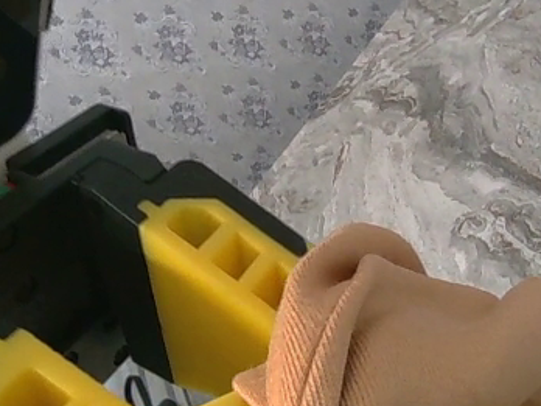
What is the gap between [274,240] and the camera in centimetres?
14.1

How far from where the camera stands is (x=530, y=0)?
1.663ft

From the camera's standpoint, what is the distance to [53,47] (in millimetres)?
647

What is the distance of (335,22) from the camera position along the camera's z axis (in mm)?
738

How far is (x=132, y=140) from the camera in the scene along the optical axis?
173mm

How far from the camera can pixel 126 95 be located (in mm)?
690

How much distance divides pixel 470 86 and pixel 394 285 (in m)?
0.465

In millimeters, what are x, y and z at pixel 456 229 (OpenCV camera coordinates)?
(135, 19, 435)

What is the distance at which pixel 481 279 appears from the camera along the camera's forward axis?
0.395m

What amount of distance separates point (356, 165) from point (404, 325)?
0.502 m

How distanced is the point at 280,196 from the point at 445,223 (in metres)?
0.239

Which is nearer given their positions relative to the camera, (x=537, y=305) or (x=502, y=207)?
(x=537, y=305)

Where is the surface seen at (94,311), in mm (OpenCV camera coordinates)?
(-46, 28, 164)

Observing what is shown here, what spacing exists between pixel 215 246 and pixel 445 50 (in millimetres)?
488

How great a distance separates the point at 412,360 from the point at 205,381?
92 millimetres

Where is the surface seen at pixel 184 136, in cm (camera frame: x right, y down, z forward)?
(-10.2, -8.0, 72.9)

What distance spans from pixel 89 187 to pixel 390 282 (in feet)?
0.268

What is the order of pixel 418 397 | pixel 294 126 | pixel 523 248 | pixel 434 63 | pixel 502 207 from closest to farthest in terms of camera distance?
pixel 418 397
pixel 523 248
pixel 502 207
pixel 434 63
pixel 294 126

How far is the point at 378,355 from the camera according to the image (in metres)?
0.075

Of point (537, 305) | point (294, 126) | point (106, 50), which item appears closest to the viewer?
point (537, 305)

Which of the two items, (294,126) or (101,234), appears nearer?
(101,234)

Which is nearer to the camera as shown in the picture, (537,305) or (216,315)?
(537,305)

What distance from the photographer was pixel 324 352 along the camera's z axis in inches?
2.83
